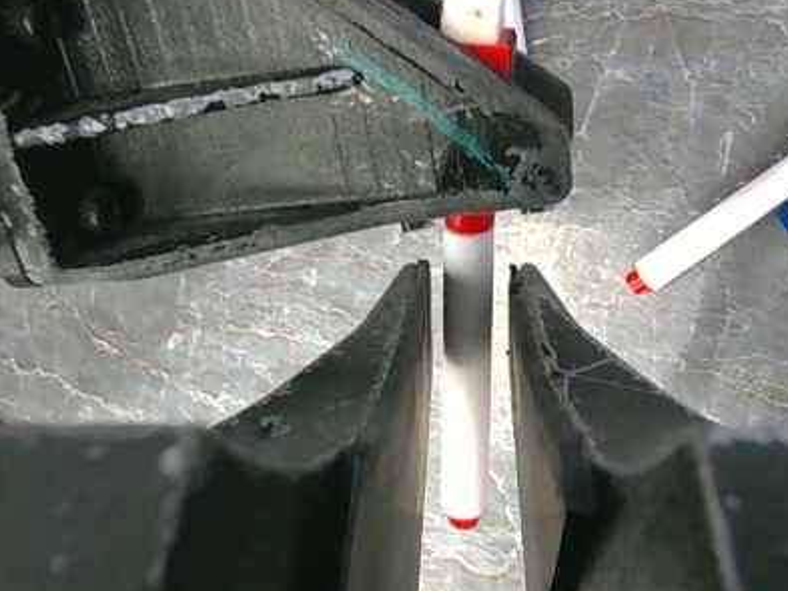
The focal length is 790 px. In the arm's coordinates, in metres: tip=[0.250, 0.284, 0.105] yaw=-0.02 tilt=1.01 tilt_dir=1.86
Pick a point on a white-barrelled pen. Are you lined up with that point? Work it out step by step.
White-barrelled pen: pixel (468, 389)
Going straight down, the gripper lands at: (606, 273)
Error right in the image ~ 0.000 m
Error up in the image ~ -0.019 m
Image right, in the arm's axes = (cos(yaw), sin(yaw)) = (cos(-0.02), sin(-0.02)) = (1.000, -0.020)
Image up, in the arm's axes = (-sin(yaw), cos(yaw)) = (0.020, 1.000)
Move = error right * image right + error up * image up = 0.000 * (1.000, -0.020) + (-0.019) * (0.020, 1.000) = (0.000, -0.019) m
Target = tip + move = (0.250, 0.284) + (0.000, -0.019) = (0.250, 0.265) m
Distance to move = sqrt(0.000**2 + (-0.019)**2) = 0.019 m
Lined up (within 0.02 m)? 0.019 < 0.02, so yes
